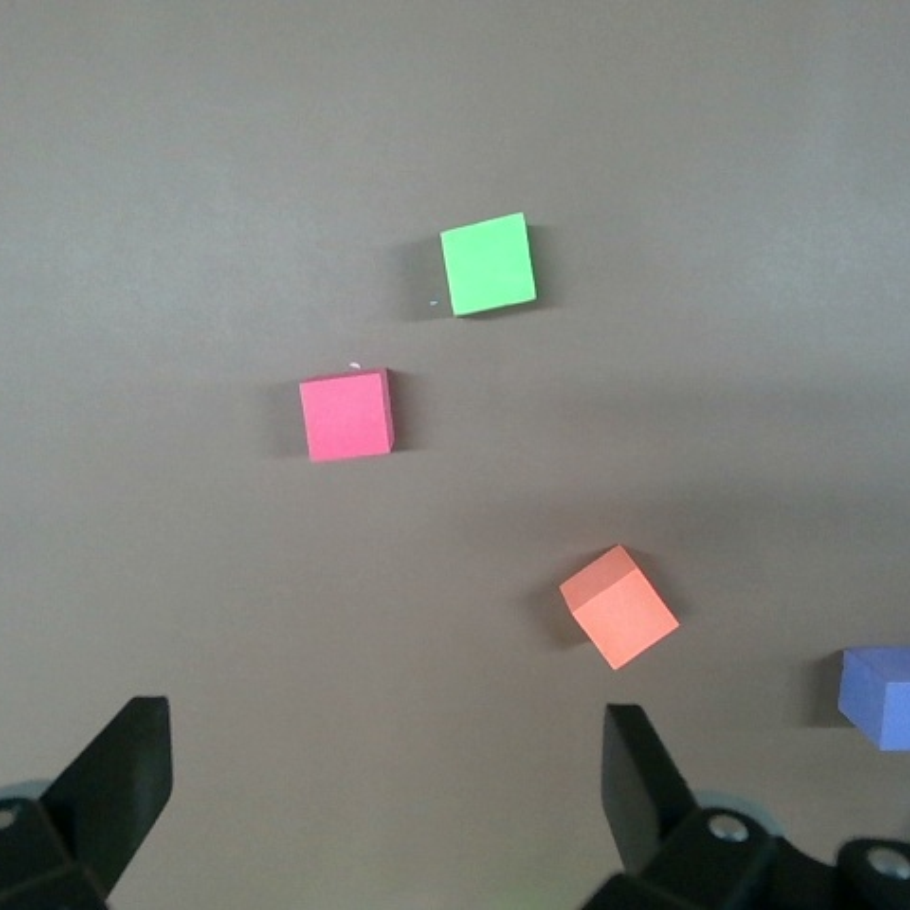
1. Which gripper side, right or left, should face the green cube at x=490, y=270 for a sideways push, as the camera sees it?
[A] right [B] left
[A]
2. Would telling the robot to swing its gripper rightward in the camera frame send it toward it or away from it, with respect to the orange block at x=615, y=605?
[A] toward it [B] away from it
[A]
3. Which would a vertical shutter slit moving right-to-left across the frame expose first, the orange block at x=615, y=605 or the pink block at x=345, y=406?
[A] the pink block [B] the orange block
[B]
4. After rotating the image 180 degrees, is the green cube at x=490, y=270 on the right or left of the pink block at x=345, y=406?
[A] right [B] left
[B]
